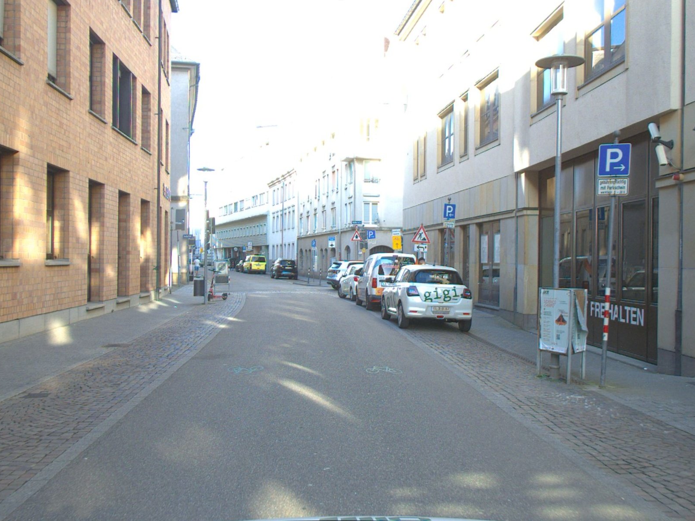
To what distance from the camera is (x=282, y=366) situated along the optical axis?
1025 centimetres

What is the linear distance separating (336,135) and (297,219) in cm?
1733

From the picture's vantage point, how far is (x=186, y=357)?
464 inches

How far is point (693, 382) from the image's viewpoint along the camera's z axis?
9558 millimetres

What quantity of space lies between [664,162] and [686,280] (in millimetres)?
1803

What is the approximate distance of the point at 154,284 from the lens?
1031 inches

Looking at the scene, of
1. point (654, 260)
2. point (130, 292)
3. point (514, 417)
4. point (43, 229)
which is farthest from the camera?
point (130, 292)

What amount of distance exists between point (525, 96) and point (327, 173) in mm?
36385

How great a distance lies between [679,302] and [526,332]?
6179 millimetres

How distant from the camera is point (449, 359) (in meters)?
11.4

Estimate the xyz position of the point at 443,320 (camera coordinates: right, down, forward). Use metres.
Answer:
(2.26, 1.34, 16.51)

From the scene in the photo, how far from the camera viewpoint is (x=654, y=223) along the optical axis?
12.9 meters

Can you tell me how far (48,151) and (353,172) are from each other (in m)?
32.2

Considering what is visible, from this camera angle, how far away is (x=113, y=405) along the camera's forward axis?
25.2 ft

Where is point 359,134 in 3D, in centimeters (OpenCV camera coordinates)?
(89, -863, 5024)

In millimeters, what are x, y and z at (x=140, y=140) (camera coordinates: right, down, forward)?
(-7015, -3881, 23723)

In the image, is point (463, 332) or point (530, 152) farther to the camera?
point (530, 152)

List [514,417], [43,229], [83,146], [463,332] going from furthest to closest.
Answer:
[83,146] > [463,332] > [43,229] > [514,417]

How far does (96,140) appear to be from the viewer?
1861cm

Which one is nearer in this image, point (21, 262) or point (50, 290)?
point (21, 262)

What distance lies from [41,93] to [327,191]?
40375 millimetres

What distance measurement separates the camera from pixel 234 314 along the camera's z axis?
66.8 feet

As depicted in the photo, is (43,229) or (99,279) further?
(99,279)
